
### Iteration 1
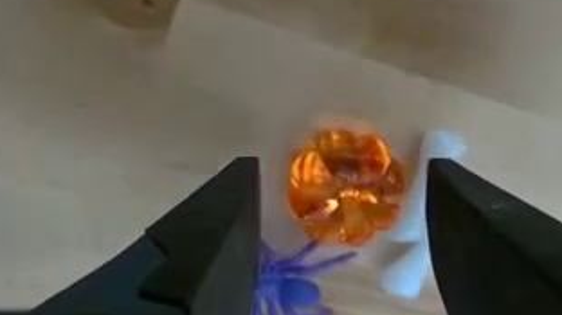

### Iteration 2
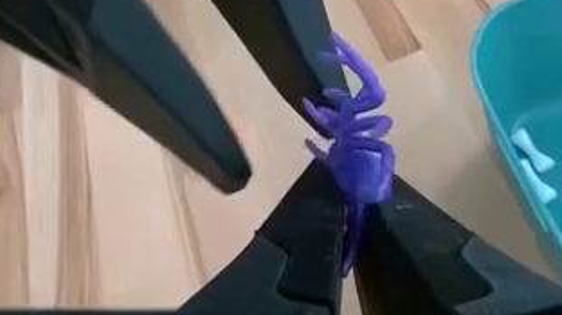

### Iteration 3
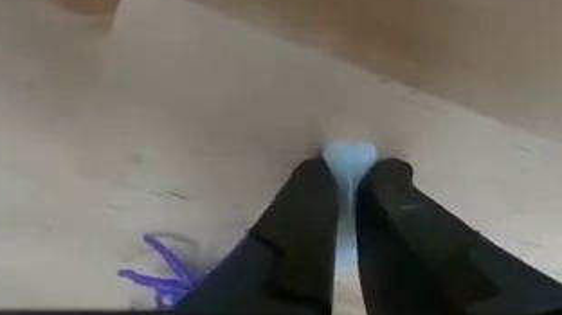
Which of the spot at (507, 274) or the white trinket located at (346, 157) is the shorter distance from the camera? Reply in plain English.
The spot at (507, 274) is the nearer one.

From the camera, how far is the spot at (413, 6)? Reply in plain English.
9.2 centimeters, roughly.

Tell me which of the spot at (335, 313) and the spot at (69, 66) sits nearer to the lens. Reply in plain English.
That would be the spot at (69, 66).

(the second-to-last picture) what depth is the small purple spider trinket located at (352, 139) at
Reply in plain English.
Maybe 10.0 centimeters.

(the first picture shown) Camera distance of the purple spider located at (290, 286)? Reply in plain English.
About 13.1 centimeters from the camera.

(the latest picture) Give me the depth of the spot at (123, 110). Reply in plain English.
It's roughly 10.3 centimeters from the lens.

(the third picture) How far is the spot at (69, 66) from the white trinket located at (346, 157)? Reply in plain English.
Somewhere around 5.1 centimeters.

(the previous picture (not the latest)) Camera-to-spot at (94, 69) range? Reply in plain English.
It's roughly 10.5 centimeters from the lens.

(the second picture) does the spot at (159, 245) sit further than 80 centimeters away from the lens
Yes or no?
no

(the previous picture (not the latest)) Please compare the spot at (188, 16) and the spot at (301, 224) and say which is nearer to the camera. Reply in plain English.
the spot at (301, 224)

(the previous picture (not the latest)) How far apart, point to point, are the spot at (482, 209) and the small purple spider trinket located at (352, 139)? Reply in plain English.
Around 21.4 centimeters.

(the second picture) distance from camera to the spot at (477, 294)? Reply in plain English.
It's about 6.2 centimeters away.

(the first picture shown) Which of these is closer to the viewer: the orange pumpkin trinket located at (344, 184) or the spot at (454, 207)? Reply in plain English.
The spot at (454, 207), by the look of it.

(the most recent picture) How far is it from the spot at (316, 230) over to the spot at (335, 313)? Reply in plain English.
5.4 centimeters or so.

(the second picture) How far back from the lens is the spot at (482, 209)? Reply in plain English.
29.3 centimeters or so.

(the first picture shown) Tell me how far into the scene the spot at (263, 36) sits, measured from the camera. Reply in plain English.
About 10.8 centimeters.

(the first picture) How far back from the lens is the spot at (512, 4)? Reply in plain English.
Looks like 11.1 centimeters.

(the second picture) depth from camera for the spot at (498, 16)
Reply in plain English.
Approximately 24.8 centimeters.

